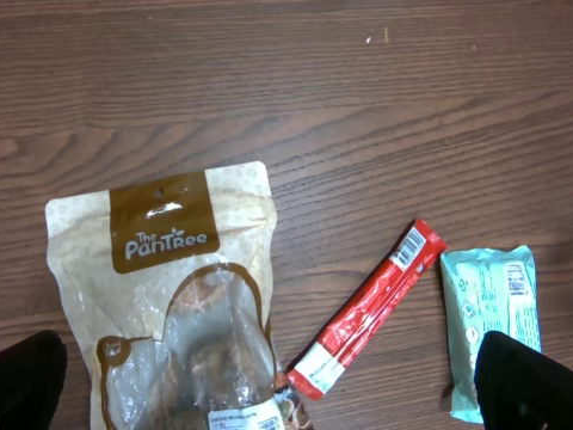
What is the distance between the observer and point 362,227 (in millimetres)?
308

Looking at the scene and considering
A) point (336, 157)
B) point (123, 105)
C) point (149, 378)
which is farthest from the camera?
point (336, 157)

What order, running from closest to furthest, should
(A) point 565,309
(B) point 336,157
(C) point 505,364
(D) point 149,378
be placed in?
(C) point 505,364 → (D) point 149,378 → (B) point 336,157 → (A) point 565,309

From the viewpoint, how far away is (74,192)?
26.6 centimetres

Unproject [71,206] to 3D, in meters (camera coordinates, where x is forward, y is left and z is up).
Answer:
(0.263, 0.151, 0.006)

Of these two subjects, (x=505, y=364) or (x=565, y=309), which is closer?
(x=505, y=364)

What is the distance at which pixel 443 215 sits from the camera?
1.060 feet

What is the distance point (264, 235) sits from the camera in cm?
27.8

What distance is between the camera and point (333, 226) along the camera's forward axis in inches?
11.95

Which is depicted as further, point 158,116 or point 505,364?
point 158,116

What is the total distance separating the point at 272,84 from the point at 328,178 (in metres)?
0.086

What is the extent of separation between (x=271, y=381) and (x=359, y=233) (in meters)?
0.128

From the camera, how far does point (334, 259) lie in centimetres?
30.1

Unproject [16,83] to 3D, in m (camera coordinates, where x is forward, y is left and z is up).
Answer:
(0.264, 0.193, 0.094)

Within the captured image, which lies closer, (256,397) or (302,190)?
(256,397)

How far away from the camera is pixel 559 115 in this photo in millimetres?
354

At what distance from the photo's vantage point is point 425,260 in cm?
30.6

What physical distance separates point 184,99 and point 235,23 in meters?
0.075

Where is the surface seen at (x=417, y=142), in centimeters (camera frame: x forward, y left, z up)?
(32.4, -10.7, 5.9)

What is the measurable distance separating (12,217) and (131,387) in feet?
0.467

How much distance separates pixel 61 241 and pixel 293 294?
0.547ft

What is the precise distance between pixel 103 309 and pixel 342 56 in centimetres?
26.1

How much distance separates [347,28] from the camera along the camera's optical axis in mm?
320
